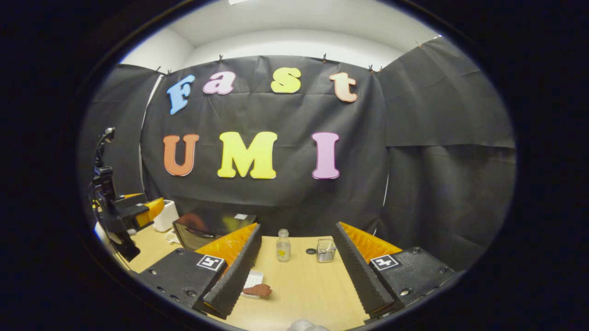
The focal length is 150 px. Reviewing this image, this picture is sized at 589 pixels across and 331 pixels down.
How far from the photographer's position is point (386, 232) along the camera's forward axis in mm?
732

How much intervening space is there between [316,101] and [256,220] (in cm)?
81.6

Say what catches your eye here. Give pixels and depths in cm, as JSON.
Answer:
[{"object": "small white tray", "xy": [252, 278], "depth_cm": 36.5}]

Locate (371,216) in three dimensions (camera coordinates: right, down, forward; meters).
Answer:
(0.506, 0.355, 0.838)

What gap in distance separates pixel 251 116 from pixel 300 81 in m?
0.423

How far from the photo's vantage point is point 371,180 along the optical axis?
0.823 m

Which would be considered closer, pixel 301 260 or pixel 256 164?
pixel 301 260

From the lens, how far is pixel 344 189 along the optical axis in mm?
826

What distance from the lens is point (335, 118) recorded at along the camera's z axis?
0.819 metres

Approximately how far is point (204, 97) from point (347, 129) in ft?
3.192

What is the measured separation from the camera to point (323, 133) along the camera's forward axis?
0.801 metres

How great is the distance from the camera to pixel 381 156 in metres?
0.822

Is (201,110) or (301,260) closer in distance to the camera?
(301,260)

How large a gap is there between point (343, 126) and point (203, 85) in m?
1.015

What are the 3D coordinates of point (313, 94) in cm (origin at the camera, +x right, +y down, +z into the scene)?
(11.5, -53.4, 81.1)

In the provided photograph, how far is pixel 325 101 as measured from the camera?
0.807 metres

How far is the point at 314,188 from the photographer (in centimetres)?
82.2
